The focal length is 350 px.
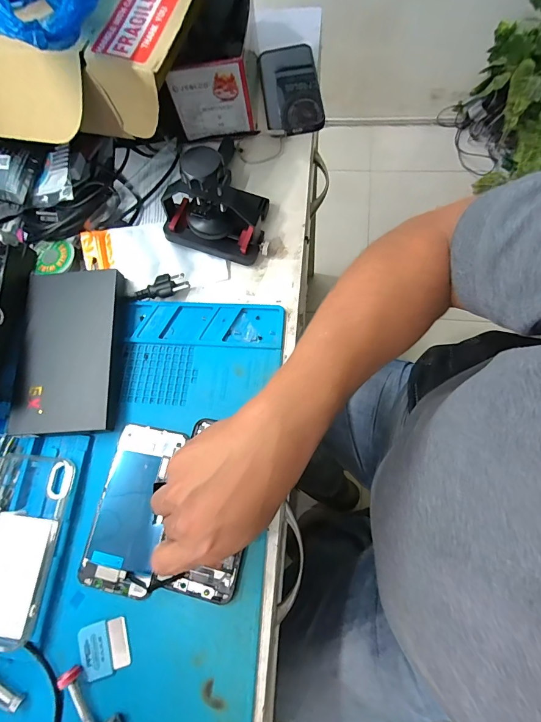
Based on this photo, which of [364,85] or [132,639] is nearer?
[132,639]

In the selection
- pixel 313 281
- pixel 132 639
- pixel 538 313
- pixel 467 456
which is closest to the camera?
pixel 538 313

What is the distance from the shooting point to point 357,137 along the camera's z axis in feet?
4.640

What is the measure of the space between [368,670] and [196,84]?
720 mm

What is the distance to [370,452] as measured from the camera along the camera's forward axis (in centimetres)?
52.2

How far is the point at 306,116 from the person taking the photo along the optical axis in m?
1.557

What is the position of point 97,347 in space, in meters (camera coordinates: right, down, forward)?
(-0.184, -0.014, 0.377)

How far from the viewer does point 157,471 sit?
344 millimetres

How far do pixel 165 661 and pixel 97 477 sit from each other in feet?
0.557

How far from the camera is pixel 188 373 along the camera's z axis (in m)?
0.378

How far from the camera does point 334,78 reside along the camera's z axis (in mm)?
1335

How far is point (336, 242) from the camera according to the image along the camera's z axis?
1.292 metres

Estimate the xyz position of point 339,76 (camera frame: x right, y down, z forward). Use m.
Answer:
(0.258, -1.069, 1.332)

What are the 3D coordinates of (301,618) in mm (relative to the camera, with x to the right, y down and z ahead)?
(43, 352, 484)

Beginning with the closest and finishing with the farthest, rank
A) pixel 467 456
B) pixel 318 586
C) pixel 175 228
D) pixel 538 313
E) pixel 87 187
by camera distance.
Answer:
pixel 538 313 < pixel 467 456 < pixel 175 228 < pixel 87 187 < pixel 318 586

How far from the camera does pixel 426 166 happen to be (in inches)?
51.44

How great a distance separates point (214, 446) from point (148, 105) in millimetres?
303

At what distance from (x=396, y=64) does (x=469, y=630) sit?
1654 millimetres

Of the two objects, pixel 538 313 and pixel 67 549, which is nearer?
pixel 538 313

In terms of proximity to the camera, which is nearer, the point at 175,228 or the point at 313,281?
the point at 175,228

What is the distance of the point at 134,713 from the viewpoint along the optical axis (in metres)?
0.289

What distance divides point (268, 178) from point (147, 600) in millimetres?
482

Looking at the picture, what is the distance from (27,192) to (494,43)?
1441 mm
